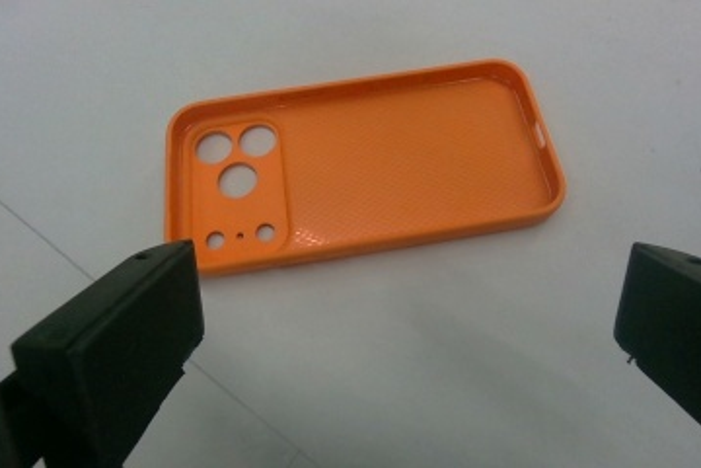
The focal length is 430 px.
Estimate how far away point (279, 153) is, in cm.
18.4
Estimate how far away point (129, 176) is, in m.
0.185
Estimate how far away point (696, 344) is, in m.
0.074
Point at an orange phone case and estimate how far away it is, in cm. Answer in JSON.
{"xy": [409, 160], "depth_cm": 17.8}
